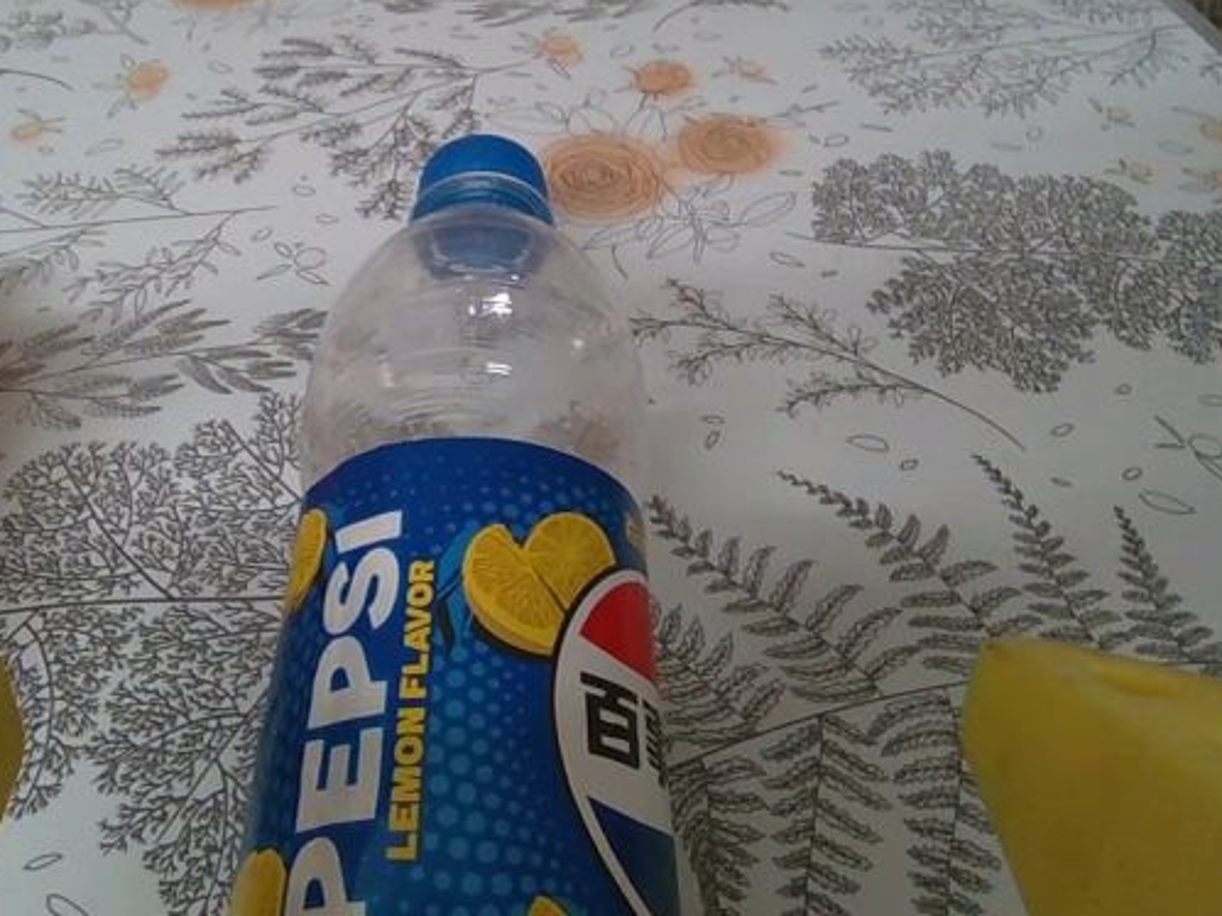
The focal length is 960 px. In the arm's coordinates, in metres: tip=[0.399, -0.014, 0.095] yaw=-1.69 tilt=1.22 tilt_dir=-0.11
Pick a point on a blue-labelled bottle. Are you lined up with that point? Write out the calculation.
Blue-labelled bottle: at (459, 762)
Spot straight below the gripper: (497, 775)
Gap right in the image ≈ -0.004 m
Gap up in the image ≈ 0.002 m
Image right, in the arm's axes = (cos(yaw), sin(yaw)) = (cos(-1.69), sin(-1.69)) = (-0.119, -0.993)
Image up, in the arm's axes = (-sin(yaw), cos(yaw)) = (0.993, -0.119)
Move = gap right × image right + gap up × image up = -0.004 × (-0.119, -0.993) + 0.002 × (0.993, -0.119) = (0.002, 0.004) m
Target = tip + move = (0.399, -0.014) + (0.002, 0.004) = (0.401, -0.010) m
Distance to move = √(0.002² + 0.004²) = 0.004 m
Lined up (within 0.02 m)? 0.004 < 0.02, so yes
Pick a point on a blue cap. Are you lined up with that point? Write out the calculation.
Blue cap: at (481, 167)
Spot straight below the gripper: (497, 775)
Gap right in the image ≈ 0.000 m
Gap up in the image ≈ 0.130 m
Image right, in the arm's axes = (cos(yaw), sin(yaw)) = (cos(-1.69), sin(-1.69)) = (-0.119, -0.993)
Image up, in the arm's axes = (-sin(yaw), cos(yaw)) = (0.993, -0.119)
Move = gap right × image right + gap up × image up = 0.000 × (-0.119, -0.993) + 0.130 × (0.993, -0.119) = (0.129, -0.015) m
Target = tip + move = (0.399, -0.014) + (0.129, -0.015) = (0.528, -0.029) m
Distance to move = √(0.129² + (-0.015)²) = 0.130 m
Lined up (within 0.02 m)? 0.130 ≥ 0.02, so no
